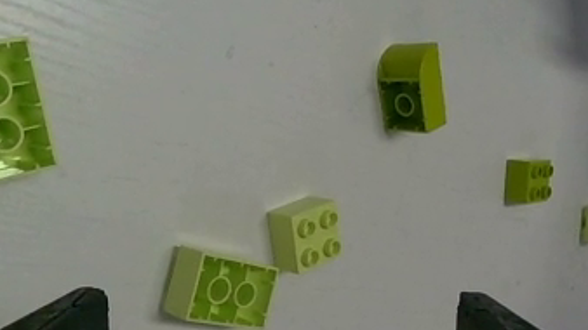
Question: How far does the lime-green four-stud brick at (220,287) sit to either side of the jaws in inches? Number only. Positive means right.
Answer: -1.3

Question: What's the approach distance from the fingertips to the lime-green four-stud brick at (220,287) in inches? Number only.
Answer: 3.9

